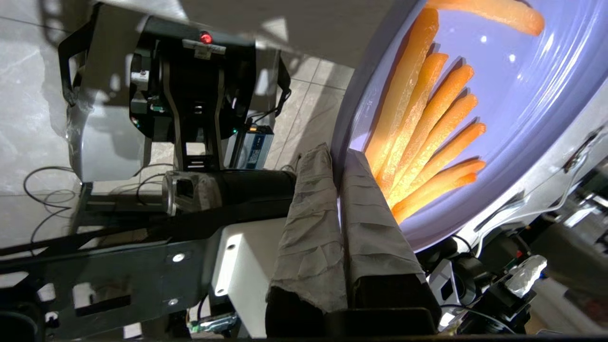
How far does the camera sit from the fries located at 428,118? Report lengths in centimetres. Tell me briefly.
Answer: Looking through the camera, the fries located at 428,118 is about 15.6 centimetres away.
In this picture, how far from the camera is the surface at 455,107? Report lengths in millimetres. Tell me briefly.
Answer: In camera coordinates, the surface at 455,107 has a depth of 168 millimetres.
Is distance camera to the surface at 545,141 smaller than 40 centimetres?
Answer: Yes
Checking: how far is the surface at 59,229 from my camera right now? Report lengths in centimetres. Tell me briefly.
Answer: In camera coordinates, the surface at 59,229 has a depth of 121.8 centimetres.
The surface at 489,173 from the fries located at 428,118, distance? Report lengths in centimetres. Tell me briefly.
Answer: Going straight from the surface at 489,173 to the fries located at 428,118 covers 9.7 centimetres.
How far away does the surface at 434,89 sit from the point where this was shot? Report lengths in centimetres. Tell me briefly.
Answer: The surface at 434,89 lies at roughly 15.2 centimetres from the camera.
